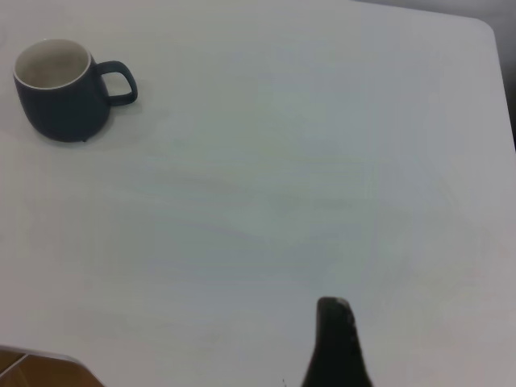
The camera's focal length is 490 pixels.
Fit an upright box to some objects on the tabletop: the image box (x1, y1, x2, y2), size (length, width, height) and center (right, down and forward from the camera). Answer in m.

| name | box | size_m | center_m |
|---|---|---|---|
| dark blue mug | [14, 40, 138, 142] | [0.114, 0.082, 0.085] | [-0.199, -0.106, 0.543] |

